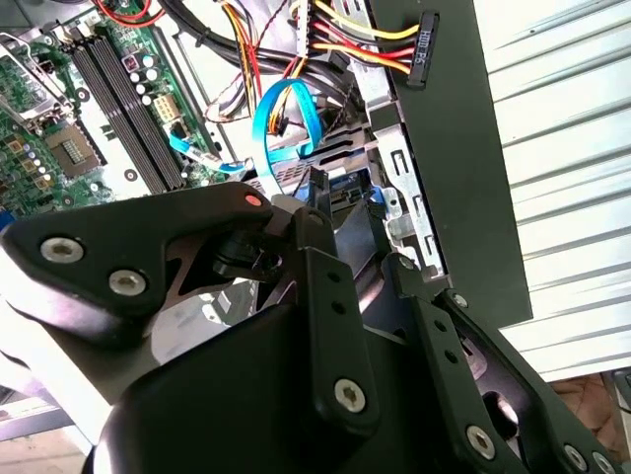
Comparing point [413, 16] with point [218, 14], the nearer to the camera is point [413, 16].
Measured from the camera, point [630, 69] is 299 mm away.
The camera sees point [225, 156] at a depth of 352 mm.
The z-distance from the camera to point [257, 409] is 63 mm.
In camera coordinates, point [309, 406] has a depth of 62 mm.
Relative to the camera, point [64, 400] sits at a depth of 65 mm.
